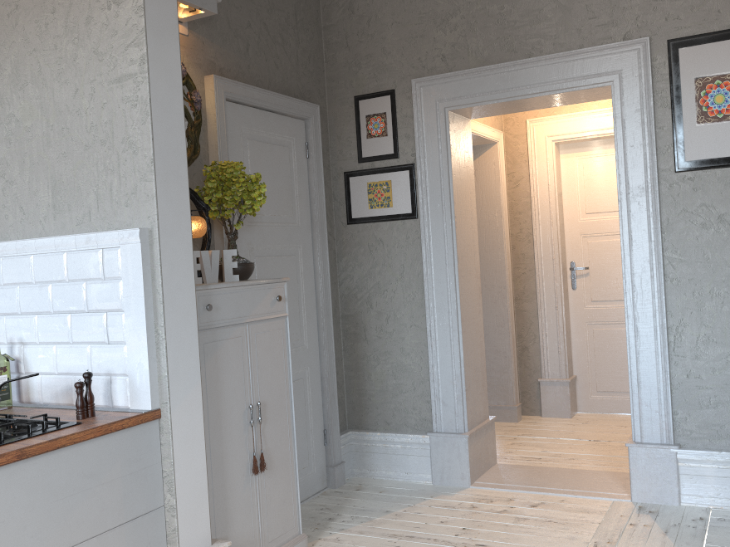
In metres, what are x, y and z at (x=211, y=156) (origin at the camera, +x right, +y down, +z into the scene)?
(-0.75, -0.58, 3.66)

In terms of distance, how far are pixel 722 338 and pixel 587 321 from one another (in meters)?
2.27

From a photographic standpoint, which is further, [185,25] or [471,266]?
[471,266]

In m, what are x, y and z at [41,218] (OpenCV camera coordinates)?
(-1.29, -0.22, 3.01)

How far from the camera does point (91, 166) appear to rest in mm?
2862

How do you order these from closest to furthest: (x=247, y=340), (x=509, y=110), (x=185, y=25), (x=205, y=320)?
(x=205, y=320) → (x=247, y=340) → (x=185, y=25) → (x=509, y=110)

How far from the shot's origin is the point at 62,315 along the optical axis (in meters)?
2.92

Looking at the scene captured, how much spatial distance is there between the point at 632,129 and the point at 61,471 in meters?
3.03

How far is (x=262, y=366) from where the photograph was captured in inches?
129

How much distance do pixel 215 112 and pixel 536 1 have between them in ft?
6.03

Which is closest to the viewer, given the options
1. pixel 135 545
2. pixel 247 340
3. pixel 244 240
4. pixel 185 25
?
pixel 135 545

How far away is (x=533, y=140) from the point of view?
582 cm

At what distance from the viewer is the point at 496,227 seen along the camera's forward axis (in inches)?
226

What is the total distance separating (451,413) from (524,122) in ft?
8.78

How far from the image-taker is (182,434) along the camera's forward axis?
109 inches

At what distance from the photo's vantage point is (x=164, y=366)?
2.73m

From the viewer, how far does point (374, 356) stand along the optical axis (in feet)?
15.0

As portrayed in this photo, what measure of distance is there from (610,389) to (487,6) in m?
3.22

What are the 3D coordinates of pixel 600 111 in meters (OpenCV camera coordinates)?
(1.81, -1.25, 5.55)

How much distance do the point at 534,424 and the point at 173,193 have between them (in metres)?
3.78

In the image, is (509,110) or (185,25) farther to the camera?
(509,110)

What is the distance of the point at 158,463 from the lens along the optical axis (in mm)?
2738

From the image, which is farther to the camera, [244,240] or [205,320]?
[244,240]
